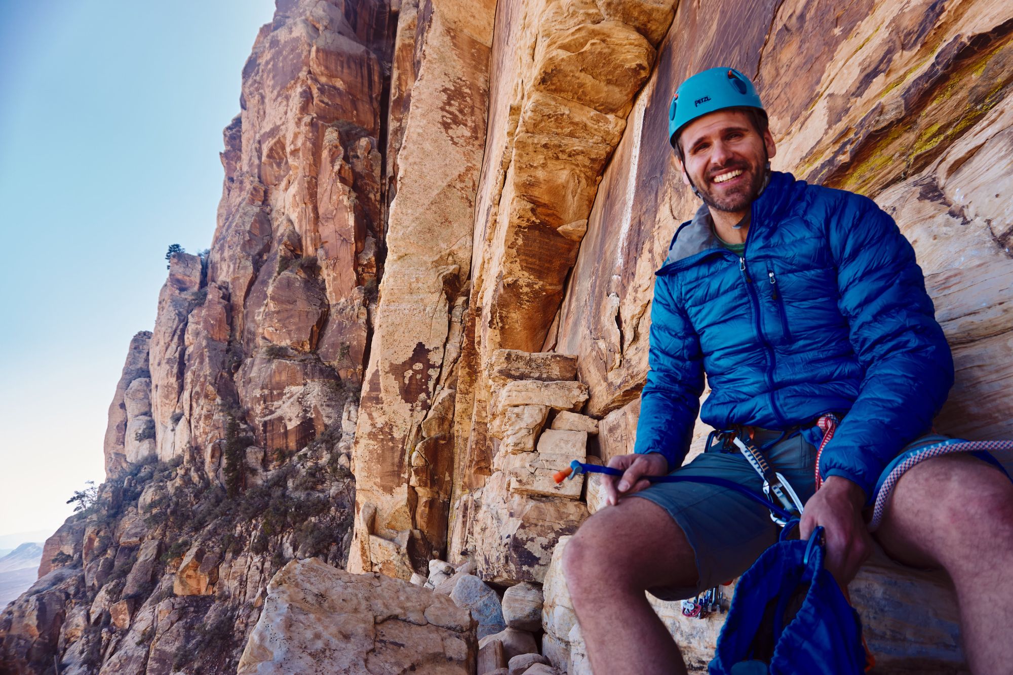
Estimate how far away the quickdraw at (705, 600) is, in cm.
169.8
